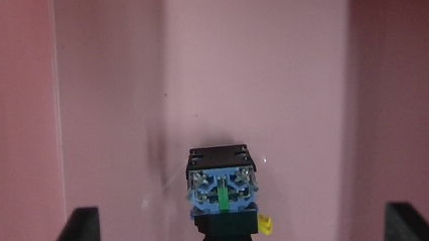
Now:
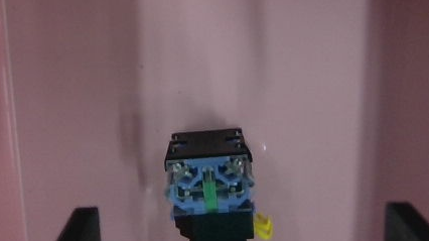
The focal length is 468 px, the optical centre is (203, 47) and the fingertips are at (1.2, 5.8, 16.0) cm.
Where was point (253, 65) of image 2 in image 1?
[256, 93]
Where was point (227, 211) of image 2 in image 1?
[237, 211]
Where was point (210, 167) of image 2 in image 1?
[224, 176]
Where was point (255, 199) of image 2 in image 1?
[258, 201]
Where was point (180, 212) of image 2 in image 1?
[199, 212]
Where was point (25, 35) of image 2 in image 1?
[72, 69]
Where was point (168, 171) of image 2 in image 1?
[189, 179]
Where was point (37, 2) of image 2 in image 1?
[82, 43]
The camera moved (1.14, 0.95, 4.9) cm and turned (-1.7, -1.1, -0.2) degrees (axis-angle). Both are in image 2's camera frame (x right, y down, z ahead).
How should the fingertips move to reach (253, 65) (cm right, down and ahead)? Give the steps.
Same point in image 1: (256, 93)
Lens distortion: small
Corrected for the turn = (256, 93) rotated by (1.7, 1.1, 0.2) degrees = (265, 79)
Shift in y = 79 - 65 = 14 px
Pixels from centre = 79 - 47 = 32 px
Depth = (focal length * move down - pixels from centre * move ahead) / shift = (468 * 0.95 - 32 * 4.9) / 14 = (444.6 - 156.8) / 14 = 287.8 / 14 = 20.6 cm
Right of the camera = (x - centre x) * depth / focal length = (253 - 203) * 20.6 / 468 = 2.2 cm
Down from the camera = (y - centre y) * depth / focal length = (65 - 47) * 20.6 / 468 = 0.8 cm
Offset = (right, down, depth) - fingertips = (2.2, 0.8, 20.6) - (1.2, 5.8, 16.0) = (1.0, -5.0, 4.6) cm
Between the fingers? no
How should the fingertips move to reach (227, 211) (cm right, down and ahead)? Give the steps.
Same point in image 1: (237, 211)
Lens distortion: small
Corrected for the turn = (237, 211) rotated by (1.7, 1.1, 0.2) degrees = (245, 196)
Shift in x = 245 - 227 = 18 px
Pixels from centre = 245 - 203 = 42 px
Depth = (focal length * move right - pixels from centre * move ahead) / shift = (468 * 1.14 - 42 * 4.9) / 18 = (533.52 - 205.8) / 18 = 327.72 / 18 = 18.2 cm
Right of the camera = (x - centre x) * depth / focal length = (227 - 203) * 18.2 / 468 = 0.9 cm
Down from the camera = (y - centre y) * depth / focal length = (211 - 47) * 18.2 / 468 = 6.4 cm
Offset = (right, down, depth) - fingertips = (0.9, 6.4, 18.2) - (1.2, 5.8, 16.0) = (-0.3, 0.6, 2.2) cm
Between the fingers? no
